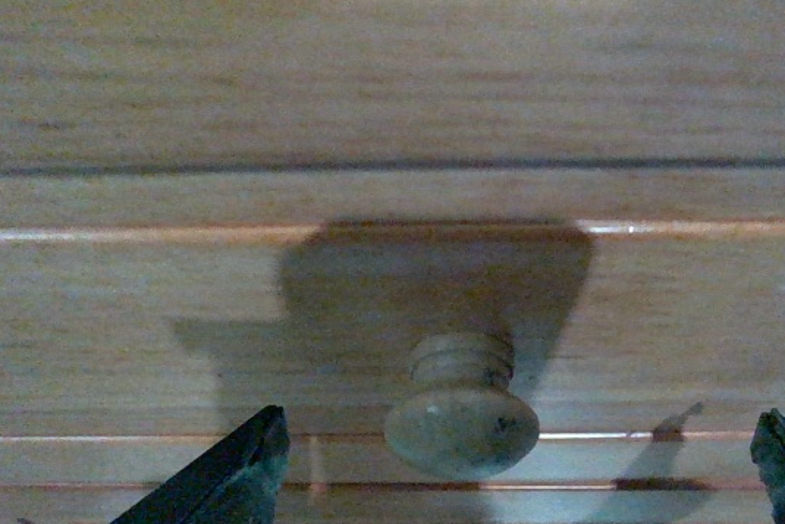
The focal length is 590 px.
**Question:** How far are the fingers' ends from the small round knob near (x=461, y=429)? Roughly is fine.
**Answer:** 2 cm

